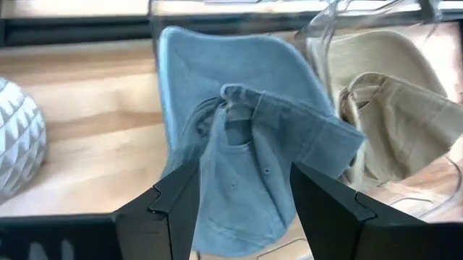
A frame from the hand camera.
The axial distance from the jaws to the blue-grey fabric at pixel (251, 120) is 143 millimetres.
